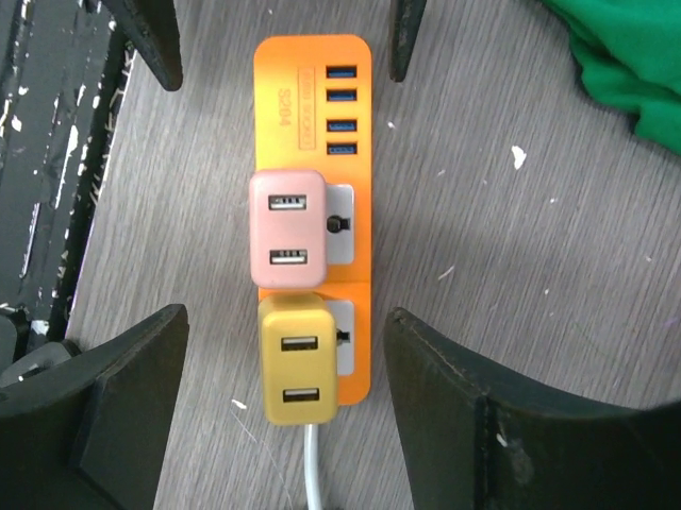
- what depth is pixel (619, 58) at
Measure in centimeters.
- 20.0 cm
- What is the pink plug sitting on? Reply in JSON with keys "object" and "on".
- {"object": "pink plug", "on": "orange power strip"}
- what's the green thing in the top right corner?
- a piece of green cloth
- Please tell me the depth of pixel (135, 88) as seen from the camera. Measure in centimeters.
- 21.2 cm
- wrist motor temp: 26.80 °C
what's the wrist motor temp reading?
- 26.80 °C
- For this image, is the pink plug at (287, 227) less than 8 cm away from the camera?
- No
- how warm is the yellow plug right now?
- can't tell from a photo
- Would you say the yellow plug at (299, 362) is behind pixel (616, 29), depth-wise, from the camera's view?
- No
